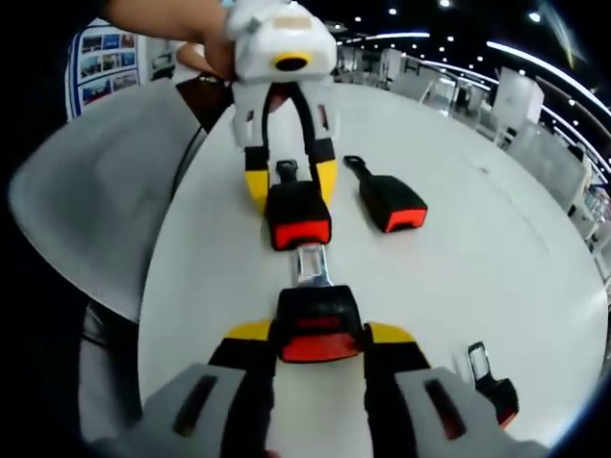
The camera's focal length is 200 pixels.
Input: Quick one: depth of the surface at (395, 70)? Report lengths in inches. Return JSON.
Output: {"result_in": 155.6}
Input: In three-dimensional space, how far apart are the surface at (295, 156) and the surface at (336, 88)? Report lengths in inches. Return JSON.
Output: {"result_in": 43.6}
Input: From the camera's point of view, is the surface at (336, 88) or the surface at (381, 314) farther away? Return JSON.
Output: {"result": "surface at (336, 88)"}
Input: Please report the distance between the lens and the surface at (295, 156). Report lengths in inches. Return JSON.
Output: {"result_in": 11.6}
